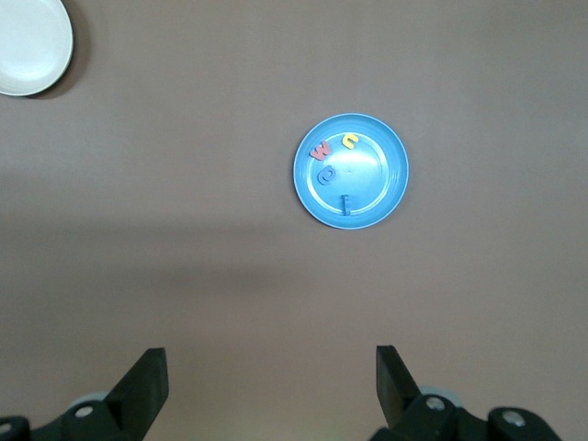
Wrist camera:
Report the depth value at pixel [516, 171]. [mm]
I'd say 628mm.
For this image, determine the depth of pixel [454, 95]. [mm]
About 612mm from the camera.
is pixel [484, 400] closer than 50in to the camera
Yes.
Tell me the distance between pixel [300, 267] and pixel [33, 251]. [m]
Straight line: 0.498m.
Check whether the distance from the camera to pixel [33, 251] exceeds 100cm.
No.
